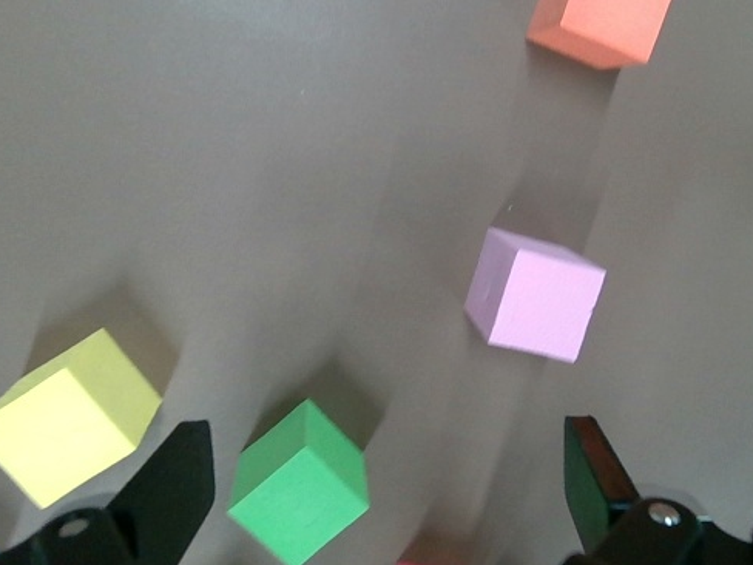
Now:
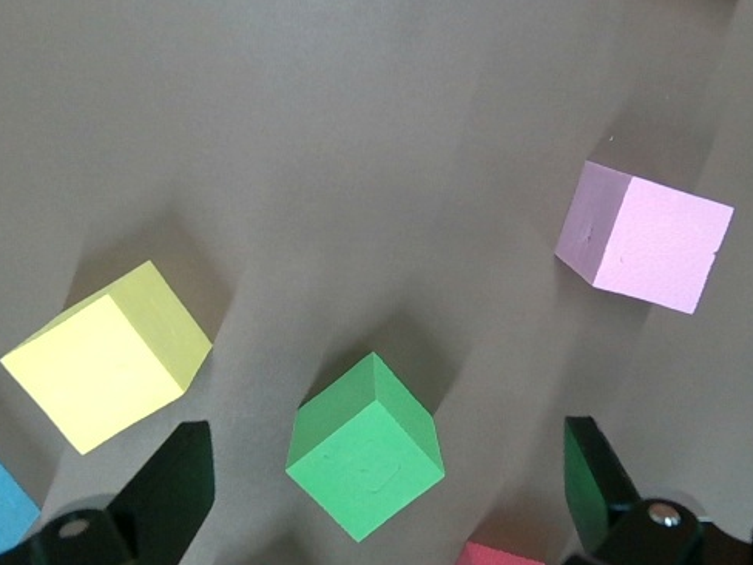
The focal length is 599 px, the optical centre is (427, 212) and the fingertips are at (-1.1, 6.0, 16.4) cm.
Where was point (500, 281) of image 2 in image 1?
[417, 334]
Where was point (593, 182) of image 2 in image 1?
[492, 248]
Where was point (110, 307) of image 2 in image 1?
[66, 374]
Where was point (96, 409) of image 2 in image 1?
[54, 467]
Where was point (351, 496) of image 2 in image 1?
[286, 530]
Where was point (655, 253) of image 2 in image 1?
[540, 312]
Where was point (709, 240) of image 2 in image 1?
[585, 299]
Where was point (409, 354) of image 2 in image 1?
[339, 400]
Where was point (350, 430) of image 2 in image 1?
[285, 472]
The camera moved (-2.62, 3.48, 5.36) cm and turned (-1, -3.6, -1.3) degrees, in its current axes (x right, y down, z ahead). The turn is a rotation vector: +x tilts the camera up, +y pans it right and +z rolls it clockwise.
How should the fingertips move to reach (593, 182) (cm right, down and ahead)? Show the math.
Same point in image 1: (492, 248)
Lens distortion: small
Without the rotation = (492, 248) rotated by (1, 3.6, 1.3) degrees = (530, 240)
Shift in x = 530 - 593 = -63 px
Pixels from centre = 530 - 427 = 103 px
Depth = (focal length · move right - pixels from centre · move ahead) / shift = (599 · (-2.62) - 103 · 5.36) / (-63) = (-1569.38 - 552.08) / (-63) = -2121.46 / (-63) = 33.7 cm
Right of the camera = (x - centre x) · depth / focal length = (593 - 427) · 33.7 / 599 = 9.3 cm
Down from the camera = (y - centre y) · depth / focal length = (182 - 212) · 33.7 / 599 = -1.7 cm
Offset = (right, down, depth) - fingertips = (9.3, -1.7, 33.7) - (-1.1, 6.0, 16.4) = (10.4, -7.7, 17.3) cm
Would closing now pinch that exact spot? no
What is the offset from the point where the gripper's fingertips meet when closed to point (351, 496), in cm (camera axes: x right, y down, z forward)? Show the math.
Same point in image 1: (286, 530)
Lens distortion: small
Without the rotation = (286, 530) rotated by (1, 3.6, 1.3) degrees = (319, 510)
Shift in x = 319 - 351 = -32 px
Pixels from centre = 319 - 427 = -108 px
Depth = (focal length · move right - pixels from centre · move ahead) / shift = (599 · (-2.62) - (-108) · 5.36) / (-32) = (-1569.38 - (-578.88)) / (-32) = -990.5 / (-32) = 31.0 cm
Right of the camera = (x - centre x) · depth / focal length = (351 - 427) · 31.0 / 599 = -3.9 cm
Down from the camera = (y - centre y) · depth / focal length = (496 - 212) · 31.0 / 599 = 14.7 cm
Offset = (right, down, depth) - fingertips = (-3.9, 14.7, 31.0) - (-1.1, 6.0, 16.4) = (-2.8, 8.7, 14.6) cm
Would closing now pinch that exact spot? no
